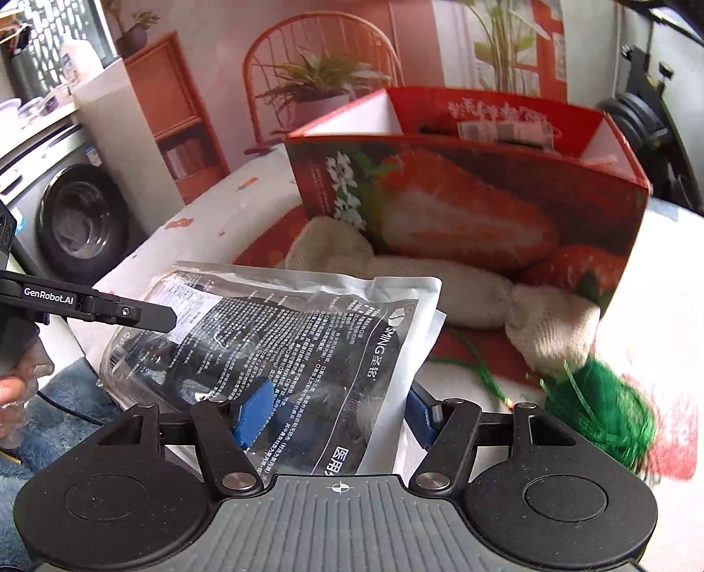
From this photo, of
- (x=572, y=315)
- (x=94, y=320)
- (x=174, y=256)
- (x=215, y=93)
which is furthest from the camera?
(x=215, y=93)

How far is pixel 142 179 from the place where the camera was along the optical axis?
4.008 ft

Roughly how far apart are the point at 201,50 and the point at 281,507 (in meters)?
1.002

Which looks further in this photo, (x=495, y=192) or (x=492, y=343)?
(x=492, y=343)

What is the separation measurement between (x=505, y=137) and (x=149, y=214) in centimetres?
152.5

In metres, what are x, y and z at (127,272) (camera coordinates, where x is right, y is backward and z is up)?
(-0.338, -0.456, 0.057)

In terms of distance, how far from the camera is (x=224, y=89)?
73.1cm

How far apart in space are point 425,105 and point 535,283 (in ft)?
0.992

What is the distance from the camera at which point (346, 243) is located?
310 mm

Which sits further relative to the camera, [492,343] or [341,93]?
[341,93]

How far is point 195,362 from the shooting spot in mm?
192

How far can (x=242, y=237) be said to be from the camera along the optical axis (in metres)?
0.427

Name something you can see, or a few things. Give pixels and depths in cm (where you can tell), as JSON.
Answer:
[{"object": "red strawberry box", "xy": [462, 203], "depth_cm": 22.9}, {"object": "washing machine", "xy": [75, 220], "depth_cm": 107.3}, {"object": "green tassel", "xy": [607, 405], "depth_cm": 13.0}, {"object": "beige mesh pouch", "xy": [473, 295]}]

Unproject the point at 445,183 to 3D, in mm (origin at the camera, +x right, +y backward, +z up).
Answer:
(82, -226, 93)

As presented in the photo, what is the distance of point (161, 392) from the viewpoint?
173 mm

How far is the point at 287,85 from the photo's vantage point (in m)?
0.734

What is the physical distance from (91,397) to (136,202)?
1360 mm

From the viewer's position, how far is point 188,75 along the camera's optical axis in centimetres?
68.5
